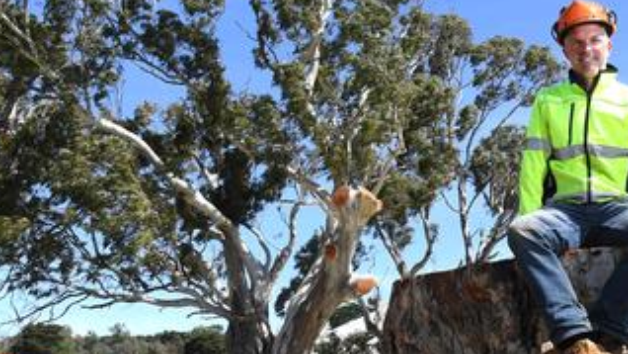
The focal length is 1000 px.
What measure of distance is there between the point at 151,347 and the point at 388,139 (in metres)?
38.8

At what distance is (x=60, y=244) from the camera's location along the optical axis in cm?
2396

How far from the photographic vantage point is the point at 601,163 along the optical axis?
12.2ft

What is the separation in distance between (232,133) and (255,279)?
3.86 metres

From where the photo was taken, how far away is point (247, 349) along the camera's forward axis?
948 inches

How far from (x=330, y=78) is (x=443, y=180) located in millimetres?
5414

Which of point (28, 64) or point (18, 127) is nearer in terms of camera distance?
point (28, 64)

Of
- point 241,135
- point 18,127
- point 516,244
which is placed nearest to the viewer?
point 516,244

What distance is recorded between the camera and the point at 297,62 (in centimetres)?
2234

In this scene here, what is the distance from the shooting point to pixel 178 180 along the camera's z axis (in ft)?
75.6

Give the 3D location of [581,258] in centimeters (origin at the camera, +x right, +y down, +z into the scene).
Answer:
(97, 30, 357)

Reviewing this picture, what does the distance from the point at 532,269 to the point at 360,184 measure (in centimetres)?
1940

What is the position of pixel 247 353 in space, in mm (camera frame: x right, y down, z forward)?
(-1514, 4116, 24058)

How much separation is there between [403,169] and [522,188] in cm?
2219

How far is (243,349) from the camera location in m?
24.1

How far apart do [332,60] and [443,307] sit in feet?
63.6

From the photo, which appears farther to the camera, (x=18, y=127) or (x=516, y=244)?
(x=18, y=127)

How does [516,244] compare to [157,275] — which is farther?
[157,275]

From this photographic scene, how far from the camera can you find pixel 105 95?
23.2 metres

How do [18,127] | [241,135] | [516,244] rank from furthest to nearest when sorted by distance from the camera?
[18,127] → [241,135] → [516,244]

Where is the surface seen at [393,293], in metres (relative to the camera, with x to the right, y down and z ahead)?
(0.34, 0.49, 4.19)

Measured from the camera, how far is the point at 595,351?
3.29 metres

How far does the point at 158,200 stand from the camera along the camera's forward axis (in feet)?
76.2
